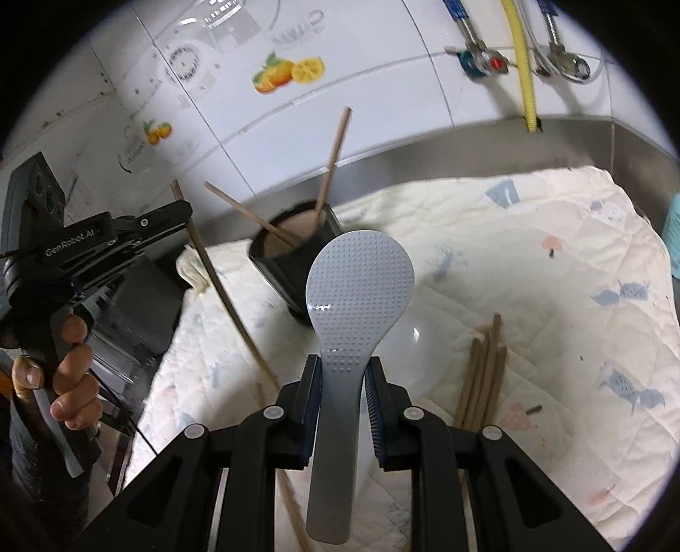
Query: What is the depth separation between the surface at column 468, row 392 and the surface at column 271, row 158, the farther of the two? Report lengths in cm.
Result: 16.8 cm
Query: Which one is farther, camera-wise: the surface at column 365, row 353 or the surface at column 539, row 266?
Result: The surface at column 539, row 266
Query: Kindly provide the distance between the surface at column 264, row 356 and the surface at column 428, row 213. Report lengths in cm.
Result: 28.5 cm
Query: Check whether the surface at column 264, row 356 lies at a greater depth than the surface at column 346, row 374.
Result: Yes
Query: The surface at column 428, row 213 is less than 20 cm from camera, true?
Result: No
